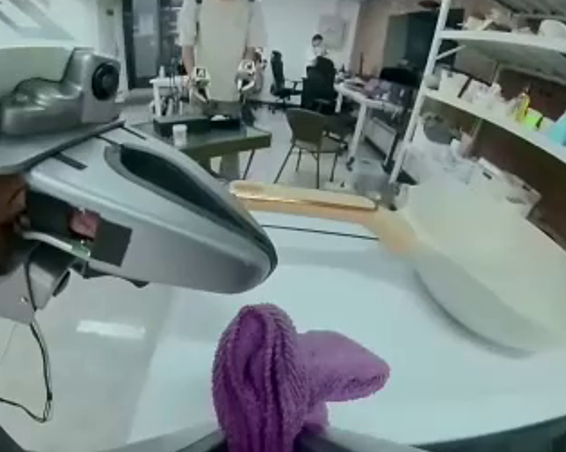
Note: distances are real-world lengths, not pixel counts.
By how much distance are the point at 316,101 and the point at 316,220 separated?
340.5 cm

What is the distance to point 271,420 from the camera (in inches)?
2.88

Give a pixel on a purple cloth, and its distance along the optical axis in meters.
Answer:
(265, 433), 0.071 meters

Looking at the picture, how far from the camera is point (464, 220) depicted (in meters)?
0.42

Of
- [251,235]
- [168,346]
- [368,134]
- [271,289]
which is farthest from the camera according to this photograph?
[368,134]

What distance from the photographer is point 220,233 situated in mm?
112

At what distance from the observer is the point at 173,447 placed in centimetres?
6.0

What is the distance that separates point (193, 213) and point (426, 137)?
2037 millimetres

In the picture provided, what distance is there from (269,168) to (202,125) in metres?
1.46

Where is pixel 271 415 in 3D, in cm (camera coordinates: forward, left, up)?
(7.4, 0.3, -6.0)

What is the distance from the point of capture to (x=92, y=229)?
0.312 ft

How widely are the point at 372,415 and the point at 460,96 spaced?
1963 millimetres

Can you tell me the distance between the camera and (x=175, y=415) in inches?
6.86

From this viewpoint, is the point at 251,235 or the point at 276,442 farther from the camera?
the point at 251,235

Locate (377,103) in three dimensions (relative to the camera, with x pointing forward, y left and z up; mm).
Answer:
(3095, -1080, 1432)

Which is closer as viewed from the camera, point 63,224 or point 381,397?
point 63,224

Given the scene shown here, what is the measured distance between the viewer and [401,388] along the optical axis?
0.22m

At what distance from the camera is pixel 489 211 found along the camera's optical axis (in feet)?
1.39
